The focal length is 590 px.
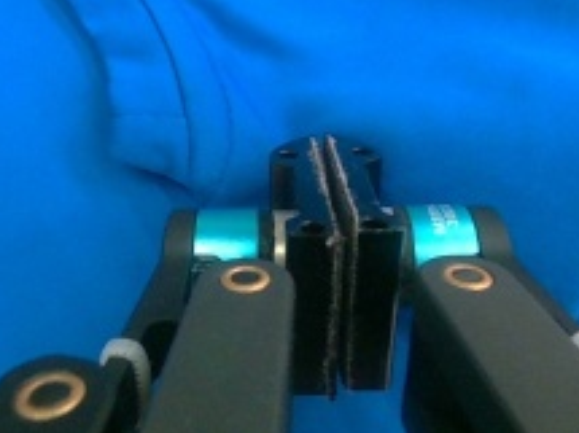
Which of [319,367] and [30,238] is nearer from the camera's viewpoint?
[319,367]

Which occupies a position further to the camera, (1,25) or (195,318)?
(1,25)

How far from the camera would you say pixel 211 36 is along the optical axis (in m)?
0.13

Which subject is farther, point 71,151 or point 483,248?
point 71,151

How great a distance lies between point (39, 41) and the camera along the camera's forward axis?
4.94 inches

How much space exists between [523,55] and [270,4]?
58mm

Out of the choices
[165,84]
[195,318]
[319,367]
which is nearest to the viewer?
[195,318]

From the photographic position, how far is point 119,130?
0.396 feet

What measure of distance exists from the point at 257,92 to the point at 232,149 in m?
0.01

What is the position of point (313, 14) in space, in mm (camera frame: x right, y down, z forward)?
(5, -47, 134)

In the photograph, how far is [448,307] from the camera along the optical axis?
69 mm

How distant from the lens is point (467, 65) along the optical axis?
130mm

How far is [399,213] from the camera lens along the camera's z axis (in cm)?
9.3

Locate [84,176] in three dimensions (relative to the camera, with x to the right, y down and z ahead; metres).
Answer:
(-0.045, -0.009, 0.125)

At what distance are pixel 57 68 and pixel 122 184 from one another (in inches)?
1.16

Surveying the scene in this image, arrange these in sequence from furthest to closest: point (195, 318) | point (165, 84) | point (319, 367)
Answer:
1. point (165, 84)
2. point (319, 367)
3. point (195, 318)

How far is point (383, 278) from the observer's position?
86 mm

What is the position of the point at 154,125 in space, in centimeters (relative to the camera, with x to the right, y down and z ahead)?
(-2.8, -1.9, 11.8)

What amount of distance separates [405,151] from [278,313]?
2.71 inches

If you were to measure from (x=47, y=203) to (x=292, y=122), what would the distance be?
0.06m

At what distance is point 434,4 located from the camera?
13.6cm

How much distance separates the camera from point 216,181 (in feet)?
0.40
